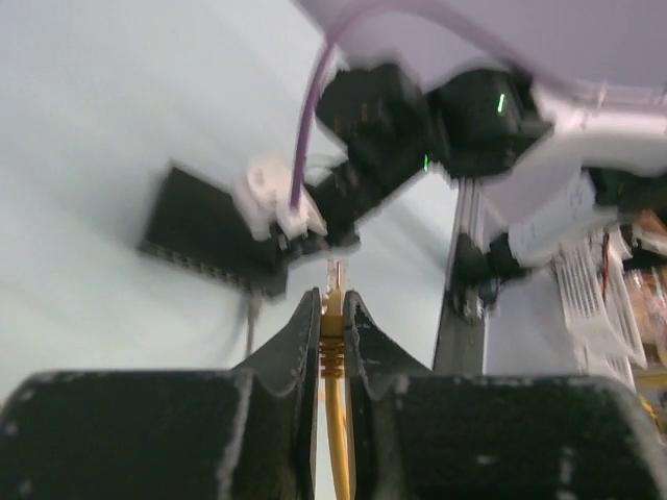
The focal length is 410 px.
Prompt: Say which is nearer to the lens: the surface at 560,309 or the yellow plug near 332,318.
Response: The yellow plug near 332,318

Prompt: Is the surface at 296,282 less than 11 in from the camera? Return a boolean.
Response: False

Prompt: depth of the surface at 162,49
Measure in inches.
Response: 19.9 in

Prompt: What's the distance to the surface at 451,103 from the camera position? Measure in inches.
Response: 12.7 in

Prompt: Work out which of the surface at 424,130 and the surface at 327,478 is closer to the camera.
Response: The surface at 424,130

